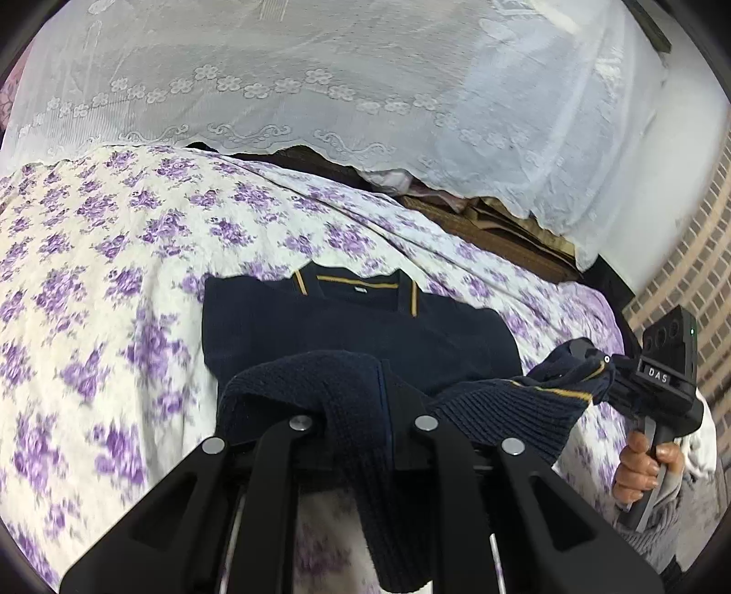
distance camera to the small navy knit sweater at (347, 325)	27.2cm
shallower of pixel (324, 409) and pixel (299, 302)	Pixel (324, 409)
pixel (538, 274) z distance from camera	74.8cm
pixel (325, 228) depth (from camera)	40.1cm
